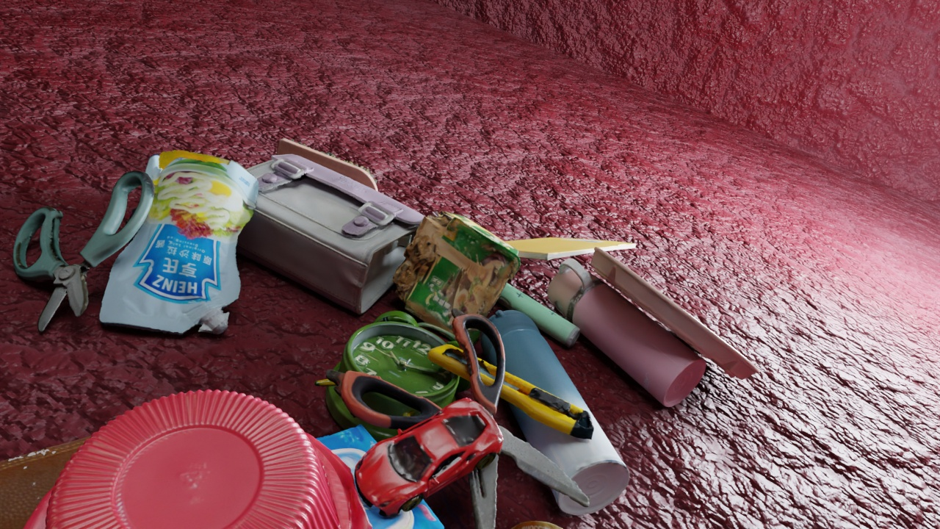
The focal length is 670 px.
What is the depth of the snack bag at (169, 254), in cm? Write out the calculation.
Edges: (197, 153), (164, 332)
Real size across the line of sight ~ 17.3 cm
Size in pixels = sqrt((197 - 164)**2 + (332 - 153)**2) = 182 px
Distance from the camera = focal length * real size / size in pixels = 670 * 17.3 / 182 = 63.7 cm
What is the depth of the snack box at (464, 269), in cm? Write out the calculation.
Edges: (483, 227), (423, 321)
Real size across the line of sight ~ 12.3 cm
Size in pixels = sqrt((483 - 423)**2 + (321 - 227)**2) = 112 px
Distance from the camera = focal length * real size / size in pixels = 670 * 12.3 / 112 = 73.6 cm
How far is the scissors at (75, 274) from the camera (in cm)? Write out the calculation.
Edges: (13, 254), (154, 195)
Real size across the line of sight ~ 13.8 cm
Size in pixels = sqrt((154 - 13)**2 + (254 - 195)**2) = 153 px
Distance from the camera = focal length * real size / size in pixels = 670 * 13.8 / 153 = 60.4 cm
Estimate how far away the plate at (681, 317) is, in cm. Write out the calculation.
Edges: (593, 255), (750, 375)
Real size across the line of sight ~ 23.0 cm
Size in pixels = sqrt((750 - 593)**2 + (375 - 255)**2) = 198 px
Distance from the camera = focal length * real size / size in pixels = 670 * 23.0 / 198 = 77.8 cm
